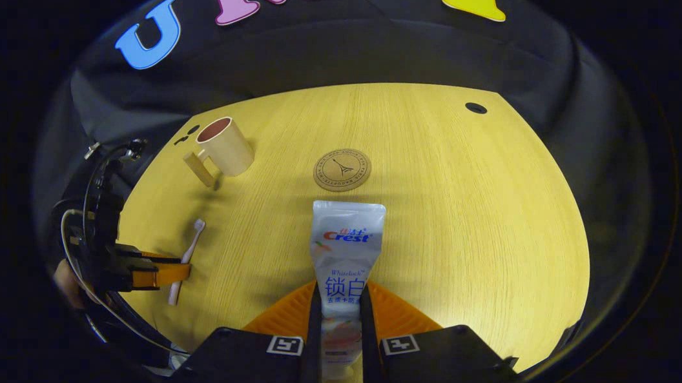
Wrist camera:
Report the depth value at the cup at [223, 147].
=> 29.7 cm from the camera.
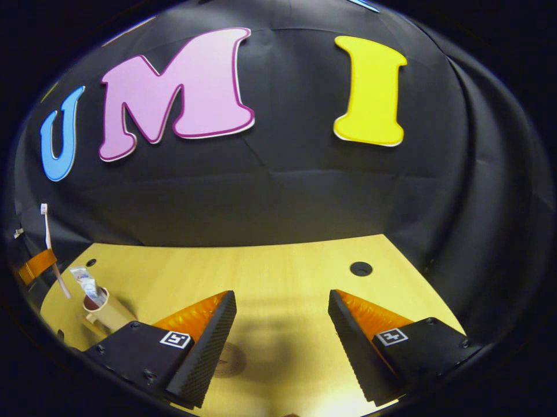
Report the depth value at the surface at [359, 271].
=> 35.6 cm from the camera.
